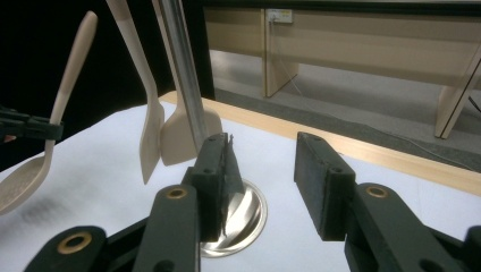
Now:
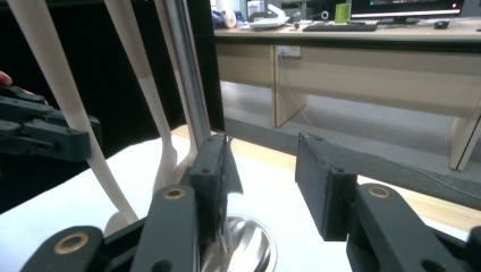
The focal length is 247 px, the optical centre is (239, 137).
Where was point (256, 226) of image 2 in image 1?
[247, 186]
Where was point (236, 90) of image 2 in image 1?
[226, 59]
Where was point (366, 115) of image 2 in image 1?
[357, 85]
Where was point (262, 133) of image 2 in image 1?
[253, 103]
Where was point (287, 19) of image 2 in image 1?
out of view
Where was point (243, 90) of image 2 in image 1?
[233, 59]
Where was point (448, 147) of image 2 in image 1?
[434, 116]
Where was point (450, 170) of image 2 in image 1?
[435, 138]
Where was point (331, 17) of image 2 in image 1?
out of view
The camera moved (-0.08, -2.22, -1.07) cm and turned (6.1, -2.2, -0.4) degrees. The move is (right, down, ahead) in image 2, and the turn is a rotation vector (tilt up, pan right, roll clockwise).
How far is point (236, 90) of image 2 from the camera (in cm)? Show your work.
In image 1: (226, 59)
Lens distortion: small
Corrected for the turn = (226, 59) rotated by (-6.1, 2.2, 0.4) degrees = (236, 87)
Parallax in y = 87 − 90 = -3 px, too small to triangulate
Depth by eye ≈ 279.0 cm
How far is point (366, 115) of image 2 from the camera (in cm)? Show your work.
In image 1: (357, 85)
Lens distortion: small
Corrected for the turn = (357, 85) rotated by (-6.1, 2.2, 0.4) degrees = (367, 112)
Parallax in y = 112 − 115 = -3 px, too small to triangulate
Depth by eye ≈ 202.1 cm
